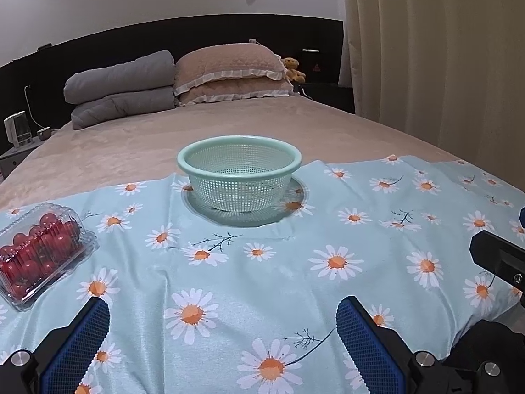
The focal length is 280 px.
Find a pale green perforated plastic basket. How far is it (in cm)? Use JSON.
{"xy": [251, 164], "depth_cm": 56.5}
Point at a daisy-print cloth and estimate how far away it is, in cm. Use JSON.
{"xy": [223, 367], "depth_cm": 23.4}
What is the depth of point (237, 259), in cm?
35.0
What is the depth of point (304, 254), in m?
0.347
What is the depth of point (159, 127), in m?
1.022
